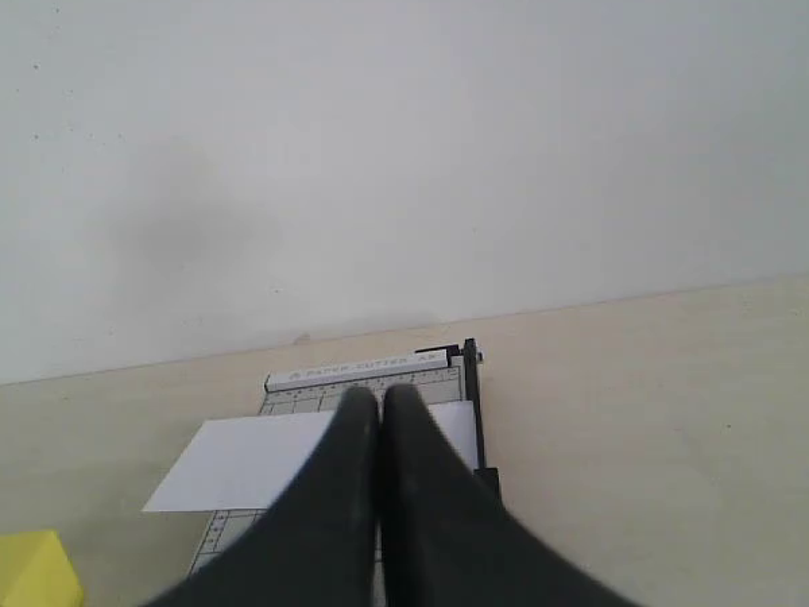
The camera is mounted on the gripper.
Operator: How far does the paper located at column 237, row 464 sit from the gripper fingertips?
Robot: roughly 41.3 cm
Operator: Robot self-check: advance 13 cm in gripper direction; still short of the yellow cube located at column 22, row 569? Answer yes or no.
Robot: Yes.
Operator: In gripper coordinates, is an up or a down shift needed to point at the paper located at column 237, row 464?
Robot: To aim directly at the paper located at column 237, row 464, the end effector must shift, in its own frame, down.
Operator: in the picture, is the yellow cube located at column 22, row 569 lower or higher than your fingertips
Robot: The yellow cube located at column 22, row 569 is lower in the picture.
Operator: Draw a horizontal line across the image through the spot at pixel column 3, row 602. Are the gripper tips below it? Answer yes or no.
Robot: No.
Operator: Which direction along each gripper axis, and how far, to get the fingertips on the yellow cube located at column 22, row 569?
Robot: Using the gripper's own axes, the move from the fingertips to the yellow cube located at column 22, row 569 is 21.8 cm left, 25.2 cm down and 21.9 cm forward.
